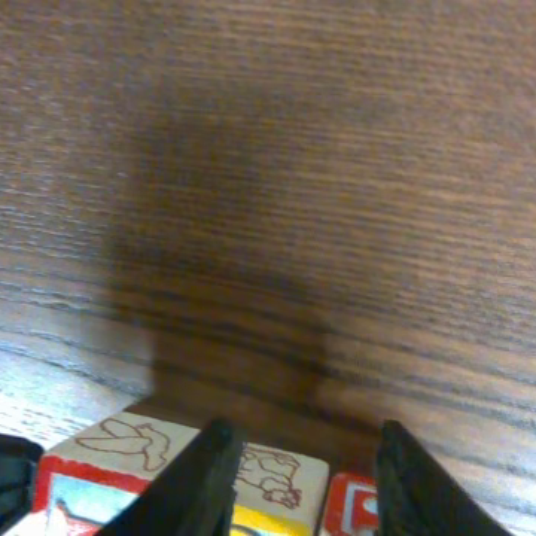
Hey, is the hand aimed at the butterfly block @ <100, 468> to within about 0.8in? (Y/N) N.
